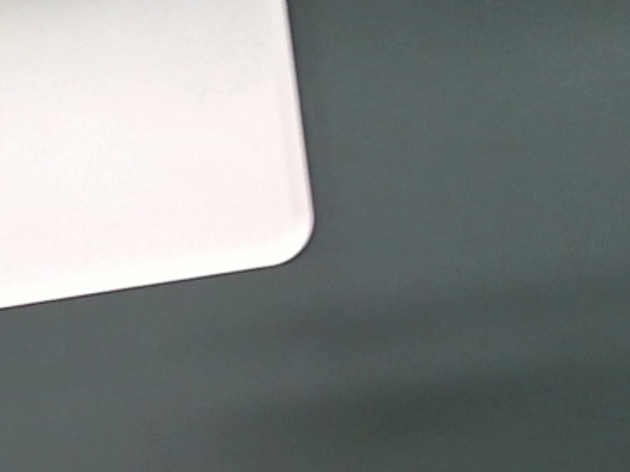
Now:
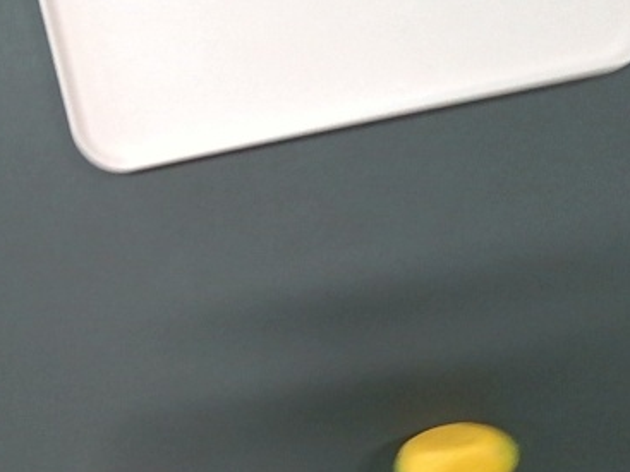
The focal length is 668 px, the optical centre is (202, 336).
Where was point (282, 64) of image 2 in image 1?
[13, 247]
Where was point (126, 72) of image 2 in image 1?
out of view
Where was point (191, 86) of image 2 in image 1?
out of view
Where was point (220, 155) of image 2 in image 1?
out of view
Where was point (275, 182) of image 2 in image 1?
[14, 339]
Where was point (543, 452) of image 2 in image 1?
out of view
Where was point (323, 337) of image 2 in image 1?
[62, 466]
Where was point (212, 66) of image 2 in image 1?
out of view
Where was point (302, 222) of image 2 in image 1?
[38, 372]
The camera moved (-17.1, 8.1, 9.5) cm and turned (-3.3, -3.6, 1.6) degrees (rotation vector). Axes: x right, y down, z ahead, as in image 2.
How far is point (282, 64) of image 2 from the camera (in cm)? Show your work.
Same point in image 1: (13, 247)
Lens distortion: small
Corrected for the turn = (13, 247) rotated by (3.3, 3.6, -1.6) degrees = (53, 214)
Parallax in x = 53 - 282 = -229 px
Pixels from centre = 53 - 202 = -149 px
Depth = (focal length * move right - pixels from centre * move ahead) / parallax = (668 * (-17.1) - (-149) * 9.5) / (-229) = (-11422.8 - (-1415.5)) / (-229) = -10007.3 / (-229) = 43.7 cm
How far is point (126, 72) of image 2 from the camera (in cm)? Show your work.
Same point in image 1: out of view, so can't triangulate
Depth by eye ~ 44.3 cm
